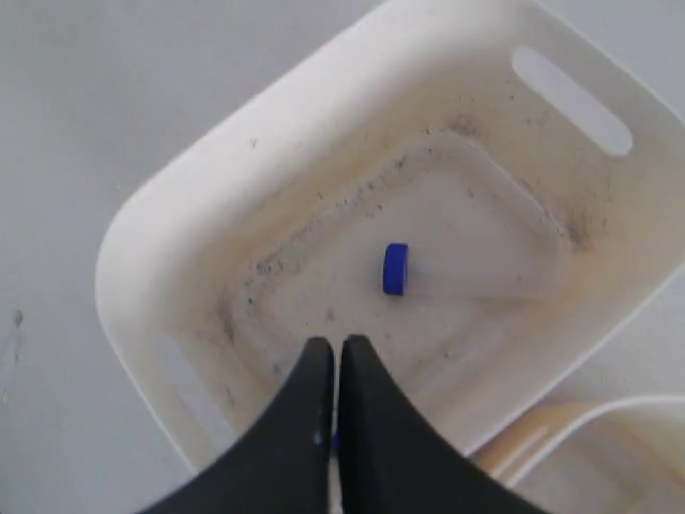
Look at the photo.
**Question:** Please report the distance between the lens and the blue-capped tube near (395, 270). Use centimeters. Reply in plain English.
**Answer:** From the lens, the blue-capped tube near (395, 270) is about 33.2 cm away.

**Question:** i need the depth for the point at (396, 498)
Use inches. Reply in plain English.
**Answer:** The camera sees the point at (396, 498) at a depth of 2.4 in.

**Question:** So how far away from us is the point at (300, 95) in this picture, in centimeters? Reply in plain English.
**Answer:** Measured from the camera, the point at (300, 95) is 26.0 cm away.

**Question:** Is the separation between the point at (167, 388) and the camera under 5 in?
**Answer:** No.

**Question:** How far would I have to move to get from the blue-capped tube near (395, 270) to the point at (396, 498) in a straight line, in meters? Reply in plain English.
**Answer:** The vector from the blue-capped tube near (395, 270) to the point at (396, 498) has a length of 0.272 m.

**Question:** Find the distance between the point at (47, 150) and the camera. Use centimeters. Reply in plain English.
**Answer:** The range from the camera to the point at (47, 150) is 42.3 cm.

